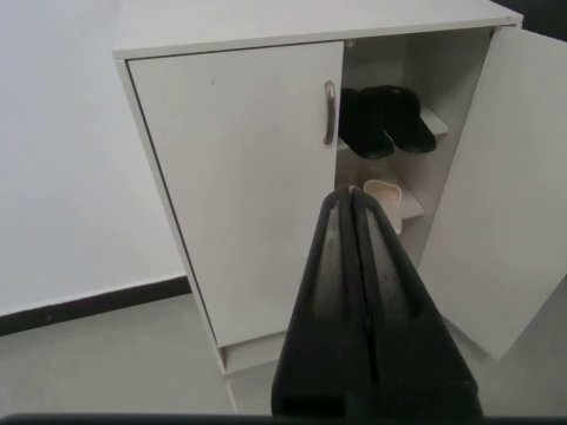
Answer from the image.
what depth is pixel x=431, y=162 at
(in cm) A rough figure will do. 84cm, roughly.
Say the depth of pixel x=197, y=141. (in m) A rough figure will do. 0.54m from the camera.
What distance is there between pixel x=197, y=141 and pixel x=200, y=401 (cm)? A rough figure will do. Around 77cm, point to point.
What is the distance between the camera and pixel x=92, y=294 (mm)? It's about 1175mm away.
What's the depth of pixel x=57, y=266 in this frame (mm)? It's roughly 1072mm from the lens.
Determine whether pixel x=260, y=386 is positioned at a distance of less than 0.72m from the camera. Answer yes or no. no
